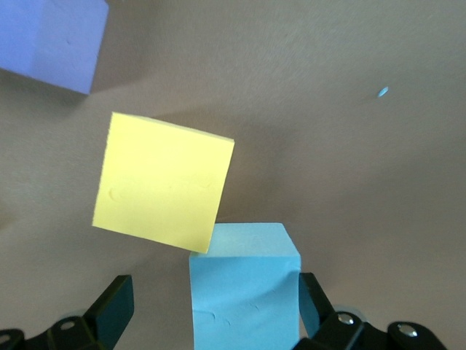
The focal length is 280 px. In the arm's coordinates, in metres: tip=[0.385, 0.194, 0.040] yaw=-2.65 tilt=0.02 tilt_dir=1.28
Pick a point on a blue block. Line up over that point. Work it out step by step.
Blue block: pixel (245, 280)
Going straight down, the gripper lands at: (216, 278)
Gap right in the image ≈ 0.016 m
Gap up in the image ≈ 0.006 m
Image right, in the arm's axes = (cos(yaw), sin(yaw)) = (cos(-2.65), sin(-2.65)) = (-0.882, -0.472)
Image up, in the arm's axes = (-sin(yaw), cos(yaw)) = (0.472, -0.882)
Move = gap right × image right + gap up × image up = 0.016 × (-0.882, -0.472) + 0.006 × (0.472, -0.882) = (-0.011, -0.013) m
Goal = tip + move = (0.385, 0.194) + (-0.011, -0.013) = (0.374, 0.181) m
Length of the move = √((-0.011)² + (-0.013)²) = 0.017 m
Lined up before moving (within 0.02 m)? 0.017 < 0.02, so yes
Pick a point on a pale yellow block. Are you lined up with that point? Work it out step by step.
Pale yellow block: pixel (164, 169)
Going straight down, the gripper lands at: (216, 278)
Gap right in the image ≈ -0.024 m
Gap up in the image ≈ 0.066 m
Image right, in the arm's axes = (cos(yaw), sin(yaw)) = (cos(-2.65), sin(-2.65)) = (-0.882, -0.472)
Image up, in the arm's axes = (-sin(yaw), cos(yaw)) = (0.472, -0.882)
Move = gap right × image right + gap up × image up = -0.024 × (-0.882, -0.472) + 0.066 × (0.472, -0.882) = (0.052, -0.047) m
Goal = tip + move = (0.385, 0.194) + (0.052, -0.047) = (0.437, 0.147) m
Length of the move = √(0.052² + (-0.047)²) = 0.070 m
Lined up (within 0.02 m)? 0.070 ≥ 0.02, so no
